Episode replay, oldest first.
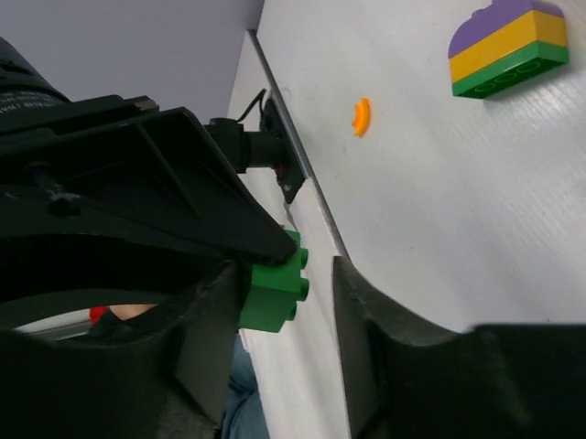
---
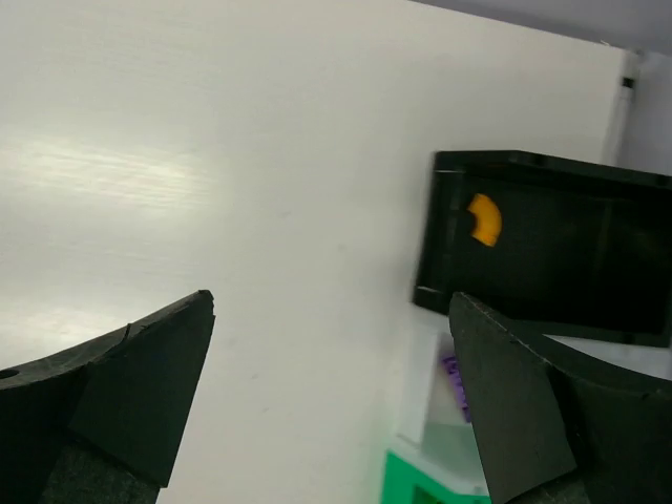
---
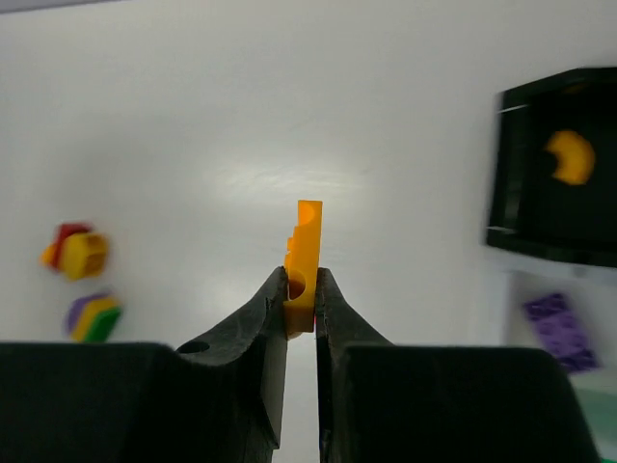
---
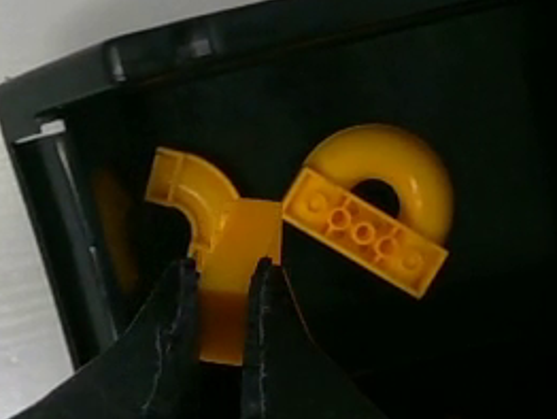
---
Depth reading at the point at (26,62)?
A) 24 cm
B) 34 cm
A
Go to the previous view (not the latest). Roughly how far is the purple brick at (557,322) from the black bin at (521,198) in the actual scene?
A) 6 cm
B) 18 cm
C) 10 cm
C
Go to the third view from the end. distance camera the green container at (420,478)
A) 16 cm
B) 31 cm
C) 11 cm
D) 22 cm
B
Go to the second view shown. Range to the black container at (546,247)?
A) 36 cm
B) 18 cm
A
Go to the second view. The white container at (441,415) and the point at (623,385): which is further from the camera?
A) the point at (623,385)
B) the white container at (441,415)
B
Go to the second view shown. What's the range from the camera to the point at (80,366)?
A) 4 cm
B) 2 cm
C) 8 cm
C
